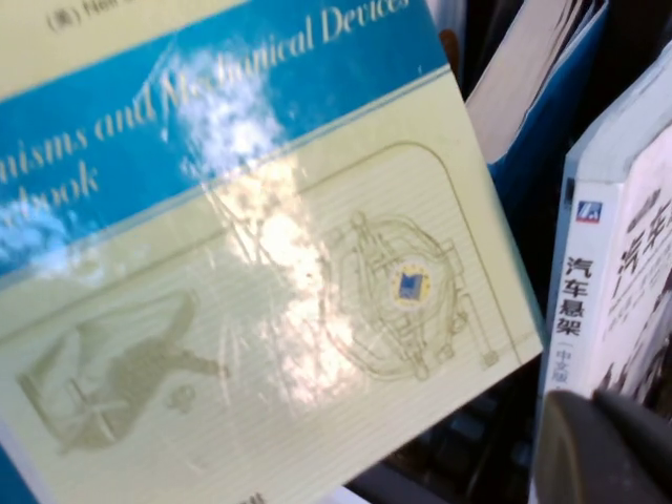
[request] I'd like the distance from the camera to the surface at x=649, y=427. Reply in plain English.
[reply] From the lens, the surface at x=649, y=427 is about 0.098 m away.
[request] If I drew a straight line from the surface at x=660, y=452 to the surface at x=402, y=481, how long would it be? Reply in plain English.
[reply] From the surface at x=660, y=452 to the surface at x=402, y=481 it is 0.247 m.
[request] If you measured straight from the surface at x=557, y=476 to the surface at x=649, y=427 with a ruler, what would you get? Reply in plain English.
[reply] The distance separating the surface at x=557, y=476 and the surface at x=649, y=427 is roughly 0.017 m.
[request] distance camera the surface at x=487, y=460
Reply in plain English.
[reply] In this image, the depth of the surface at x=487, y=460 is roughly 0.341 m.
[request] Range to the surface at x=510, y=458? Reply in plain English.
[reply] The camera sees the surface at x=510, y=458 at a depth of 0.357 m.
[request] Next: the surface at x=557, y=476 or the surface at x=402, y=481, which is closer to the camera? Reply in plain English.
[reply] In the comparison between the surface at x=557, y=476 and the surface at x=402, y=481, the closer to the camera is the surface at x=557, y=476.
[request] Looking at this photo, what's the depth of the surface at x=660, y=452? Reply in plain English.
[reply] The surface at x=660, y=452 sits 0.091 m from the camera.
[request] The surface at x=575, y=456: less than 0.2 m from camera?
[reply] Yes
